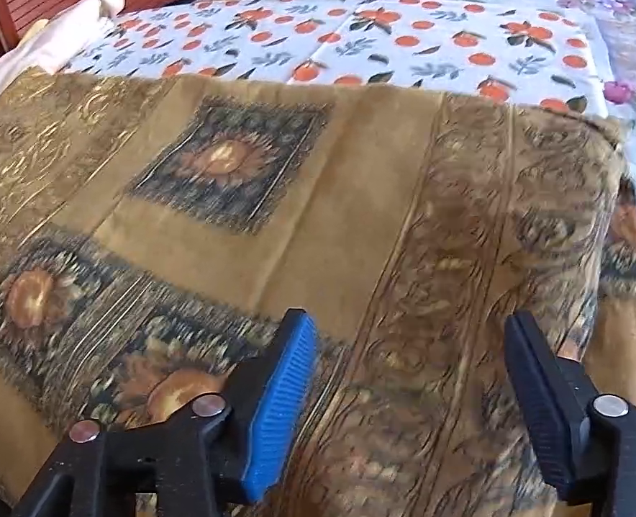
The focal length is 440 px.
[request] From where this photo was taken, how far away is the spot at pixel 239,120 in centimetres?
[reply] 27.3 cm
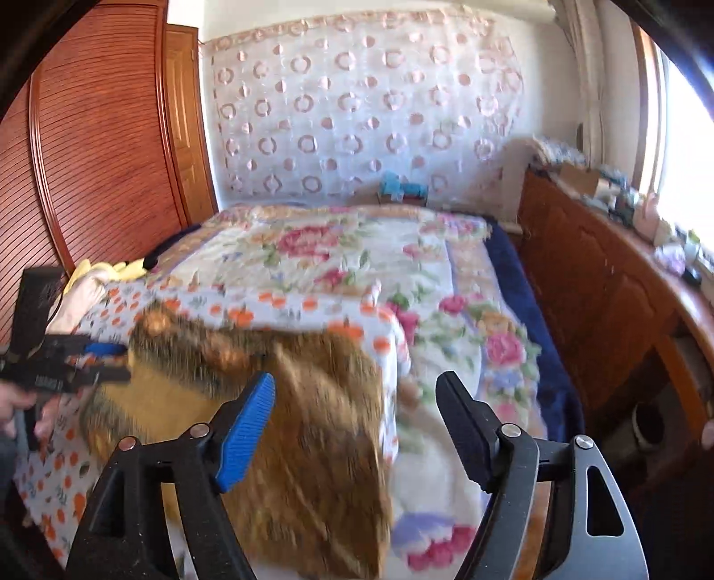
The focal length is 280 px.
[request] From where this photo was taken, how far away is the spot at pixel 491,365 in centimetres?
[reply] 52.5 cm
